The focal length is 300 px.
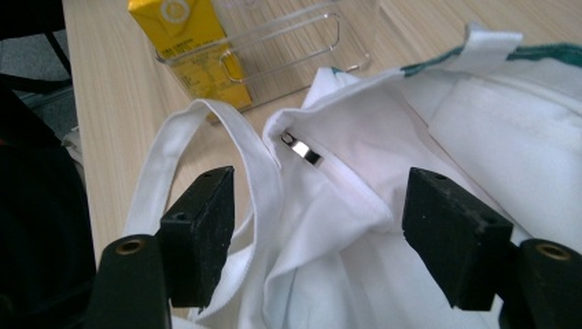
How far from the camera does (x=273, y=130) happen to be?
0.177 meters

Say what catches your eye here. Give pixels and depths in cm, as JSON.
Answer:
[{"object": "small metal clasp", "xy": [299, 148], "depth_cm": 20.0}, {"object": "loose white strap", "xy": [258, 173], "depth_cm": 15.9}]

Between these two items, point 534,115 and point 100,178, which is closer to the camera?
point 534,115

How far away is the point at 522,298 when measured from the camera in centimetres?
6.0

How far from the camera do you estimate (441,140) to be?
197mm

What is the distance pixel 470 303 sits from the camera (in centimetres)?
7.1

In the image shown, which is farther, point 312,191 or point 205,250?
point 312,191

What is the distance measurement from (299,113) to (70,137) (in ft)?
1.222

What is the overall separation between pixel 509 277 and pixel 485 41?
13.0cm

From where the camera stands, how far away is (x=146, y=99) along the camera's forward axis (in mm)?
274

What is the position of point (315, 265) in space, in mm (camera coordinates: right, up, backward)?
(15, -61, -181)

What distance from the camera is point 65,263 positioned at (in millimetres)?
285

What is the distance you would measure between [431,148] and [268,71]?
0.150 metres

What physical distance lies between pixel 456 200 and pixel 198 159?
20.2 cm

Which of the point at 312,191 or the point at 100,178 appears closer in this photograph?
the point at 312,191

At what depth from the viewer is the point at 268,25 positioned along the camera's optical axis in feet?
0.597

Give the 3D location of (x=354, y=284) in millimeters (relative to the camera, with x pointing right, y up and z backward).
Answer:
(41, -75, -187)

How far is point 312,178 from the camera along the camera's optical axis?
201 millimetres
